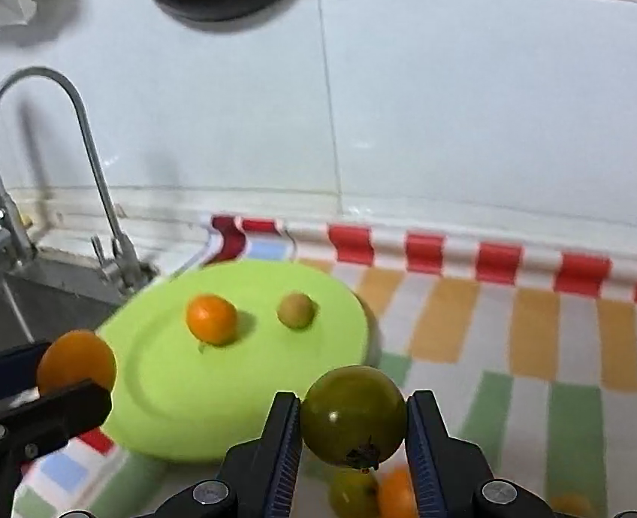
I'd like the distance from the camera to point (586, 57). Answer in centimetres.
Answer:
28.0
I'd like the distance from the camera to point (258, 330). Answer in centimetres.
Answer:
36.2
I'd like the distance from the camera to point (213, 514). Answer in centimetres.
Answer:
7.1
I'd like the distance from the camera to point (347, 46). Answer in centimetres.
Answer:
35.8
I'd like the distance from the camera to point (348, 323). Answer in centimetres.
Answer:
33.7
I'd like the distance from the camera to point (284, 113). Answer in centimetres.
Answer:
41.6
